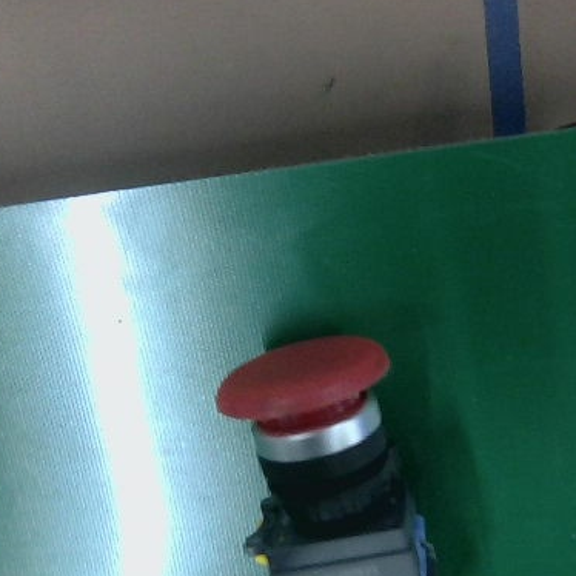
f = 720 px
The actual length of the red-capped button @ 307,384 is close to 0.038 metres.
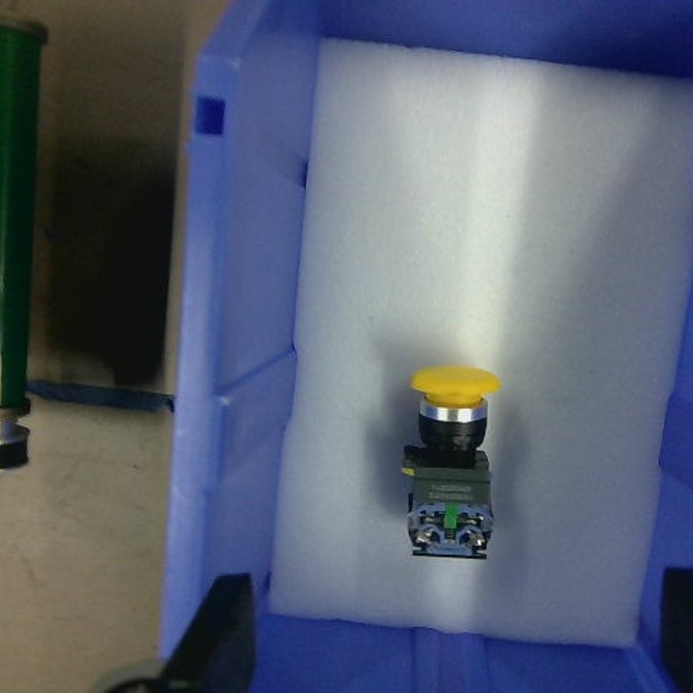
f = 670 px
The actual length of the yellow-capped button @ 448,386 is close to 0.035 metres.
